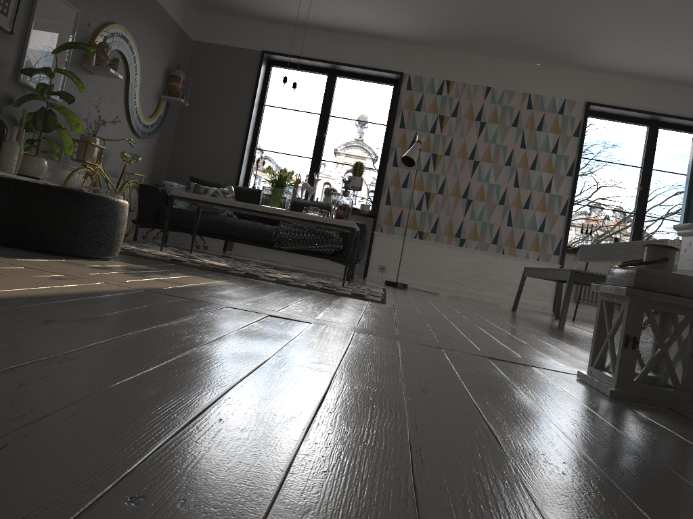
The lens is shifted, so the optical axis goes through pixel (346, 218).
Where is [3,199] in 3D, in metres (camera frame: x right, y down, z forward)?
(-1.66, -0.09, 2.90)

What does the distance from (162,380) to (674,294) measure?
1455 mm

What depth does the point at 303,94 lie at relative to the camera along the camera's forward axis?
1547 inches

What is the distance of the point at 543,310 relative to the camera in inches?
283

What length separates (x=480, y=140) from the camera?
741cm

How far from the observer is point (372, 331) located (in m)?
2.24

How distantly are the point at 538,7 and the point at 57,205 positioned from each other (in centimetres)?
489

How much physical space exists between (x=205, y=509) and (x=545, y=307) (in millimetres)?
7117

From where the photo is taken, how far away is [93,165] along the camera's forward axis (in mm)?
5380

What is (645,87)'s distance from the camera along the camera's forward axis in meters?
7.31

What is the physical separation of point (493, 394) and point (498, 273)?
603cm

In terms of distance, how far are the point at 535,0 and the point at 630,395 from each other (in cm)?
493

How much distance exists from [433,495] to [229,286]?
7.85 ft

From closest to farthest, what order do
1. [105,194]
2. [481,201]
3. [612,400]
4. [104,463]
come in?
[104,463] < [612,400] < [105,194] < [481,201]

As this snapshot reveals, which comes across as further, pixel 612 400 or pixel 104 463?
pixel 612 400

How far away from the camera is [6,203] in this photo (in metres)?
2.89

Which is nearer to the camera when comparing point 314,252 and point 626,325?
point 626,325

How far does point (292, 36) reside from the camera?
7670 millimetres

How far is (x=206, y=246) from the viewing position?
7424 mm

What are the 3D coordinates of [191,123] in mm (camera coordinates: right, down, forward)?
(-1993, -1225, 7683)

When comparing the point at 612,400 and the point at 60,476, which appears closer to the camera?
the point at 60,476

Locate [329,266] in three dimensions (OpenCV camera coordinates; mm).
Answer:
(-222, 618, 7699)

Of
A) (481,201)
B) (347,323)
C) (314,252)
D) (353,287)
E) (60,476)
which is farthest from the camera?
(481,201)
